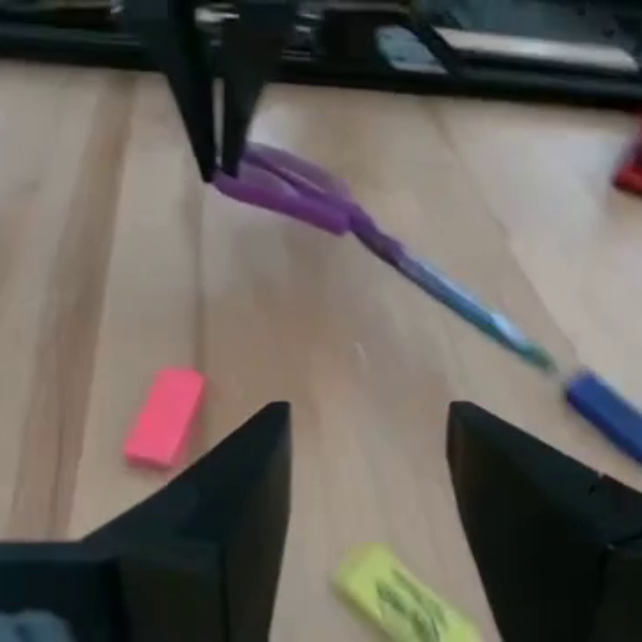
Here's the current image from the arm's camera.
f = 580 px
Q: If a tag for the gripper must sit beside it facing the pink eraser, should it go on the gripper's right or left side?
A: left
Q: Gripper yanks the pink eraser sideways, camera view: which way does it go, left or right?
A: right
